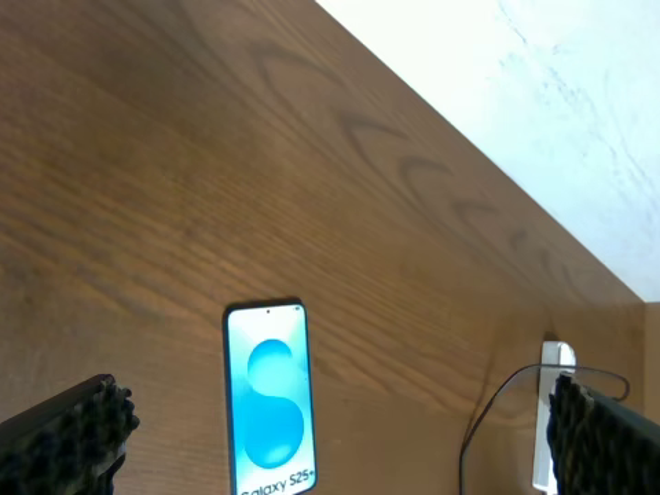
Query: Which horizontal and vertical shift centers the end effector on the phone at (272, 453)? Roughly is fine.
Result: Move 0.06 metres to the left and 0.23 metres down to align with the phone at (272, 453).
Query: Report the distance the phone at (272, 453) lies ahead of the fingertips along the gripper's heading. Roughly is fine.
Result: Approximately 0.18 metres.
